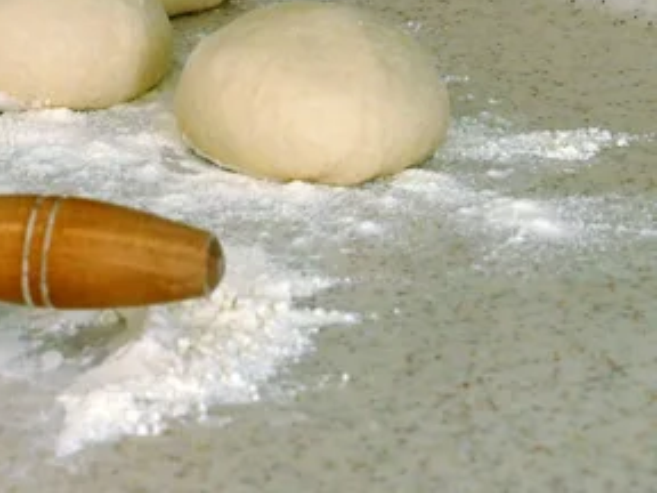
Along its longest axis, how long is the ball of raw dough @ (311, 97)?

7.8cm

